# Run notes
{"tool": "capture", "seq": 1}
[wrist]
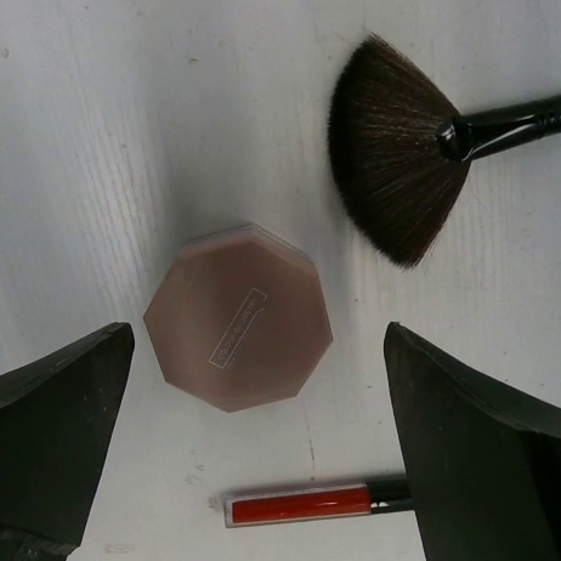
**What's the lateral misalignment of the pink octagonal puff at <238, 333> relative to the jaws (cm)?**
Around 0.7 centimetres to the left.

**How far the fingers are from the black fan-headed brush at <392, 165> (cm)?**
The gap is 7.8 centimetres.

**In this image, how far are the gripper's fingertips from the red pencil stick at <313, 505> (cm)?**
11.0 centimetres.

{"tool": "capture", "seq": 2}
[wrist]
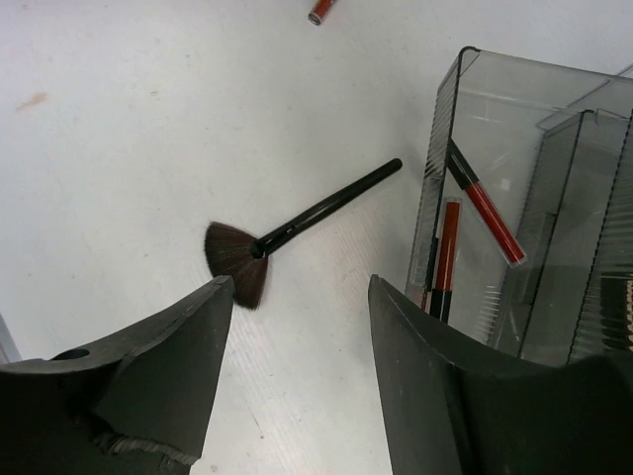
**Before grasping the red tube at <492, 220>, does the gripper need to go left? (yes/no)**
no

